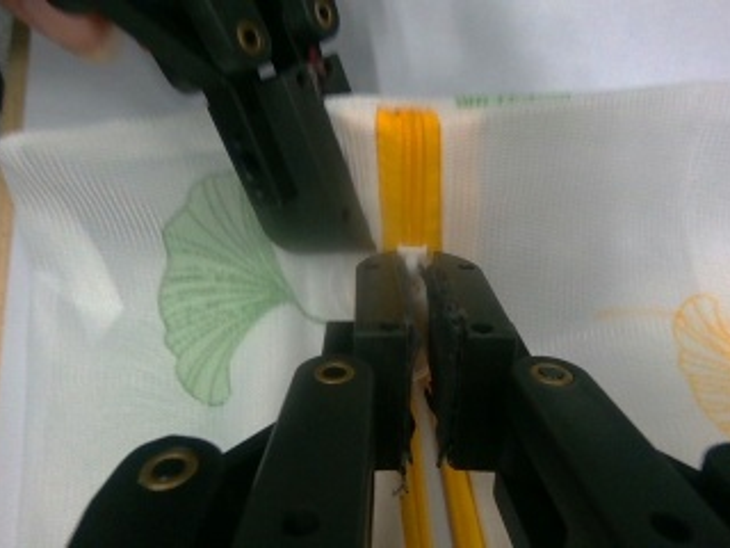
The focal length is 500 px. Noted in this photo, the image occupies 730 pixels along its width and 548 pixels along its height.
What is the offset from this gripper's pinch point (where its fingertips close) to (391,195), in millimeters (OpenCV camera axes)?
(-3, -24, 1)

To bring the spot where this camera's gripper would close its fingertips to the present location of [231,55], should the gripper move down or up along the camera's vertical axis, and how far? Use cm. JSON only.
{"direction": "up", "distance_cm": 4.5}

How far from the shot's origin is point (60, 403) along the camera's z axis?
11.8 cm

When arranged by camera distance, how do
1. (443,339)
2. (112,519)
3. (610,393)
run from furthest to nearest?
(610,393)
(443,339)
(112,519)

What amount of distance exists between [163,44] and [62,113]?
76 mm

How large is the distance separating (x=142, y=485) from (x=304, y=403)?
0.020 meters

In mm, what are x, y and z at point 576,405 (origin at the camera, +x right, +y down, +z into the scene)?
(26, 16, 62)

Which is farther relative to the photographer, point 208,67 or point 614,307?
point 614,307

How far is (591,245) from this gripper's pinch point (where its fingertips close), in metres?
0.055

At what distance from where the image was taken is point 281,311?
11.2 cm

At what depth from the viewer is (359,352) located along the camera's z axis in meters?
0.074

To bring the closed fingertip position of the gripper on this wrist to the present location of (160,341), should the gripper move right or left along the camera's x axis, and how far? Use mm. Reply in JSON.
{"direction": "left", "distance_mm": 60}

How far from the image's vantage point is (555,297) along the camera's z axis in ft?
0.418

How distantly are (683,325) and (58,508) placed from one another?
0.158 meters

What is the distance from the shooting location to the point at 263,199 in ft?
0.347

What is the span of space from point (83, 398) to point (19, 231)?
0.048m

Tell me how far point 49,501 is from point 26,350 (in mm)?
36

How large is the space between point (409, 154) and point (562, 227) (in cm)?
4.8

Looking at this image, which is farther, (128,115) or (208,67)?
(128,115)

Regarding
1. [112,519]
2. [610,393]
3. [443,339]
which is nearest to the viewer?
[112,519]

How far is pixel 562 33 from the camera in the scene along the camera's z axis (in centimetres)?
15.9

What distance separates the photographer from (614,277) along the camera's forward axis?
0.130 m

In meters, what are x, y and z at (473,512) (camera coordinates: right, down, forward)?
(0.021, 0.047, 0.097)

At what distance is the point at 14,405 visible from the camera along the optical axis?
11.7cm

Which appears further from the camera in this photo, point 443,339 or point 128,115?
point 128,115

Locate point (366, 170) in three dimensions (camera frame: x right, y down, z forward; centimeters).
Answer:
(0.0, -2.3, 11.1)

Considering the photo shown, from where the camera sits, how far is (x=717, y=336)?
12.6cm
